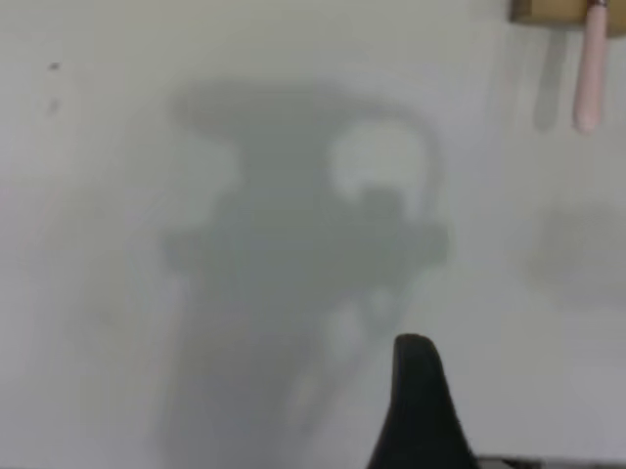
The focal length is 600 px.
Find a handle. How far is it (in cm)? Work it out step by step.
Pixel: (592, 77)
Edge pixels: (580, 64), (604, 67)
Span in the image = sqrt((604 - 580)^2 + (67 - 64)^2) = 24 px
Physical span: about 1.1 cm
Depth = focal length * physical span / span in the image = 600 * 1.1 / 24 = 27.5 cm
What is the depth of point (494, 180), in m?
0.335
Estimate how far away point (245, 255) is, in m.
0.333
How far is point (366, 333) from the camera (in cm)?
34.2
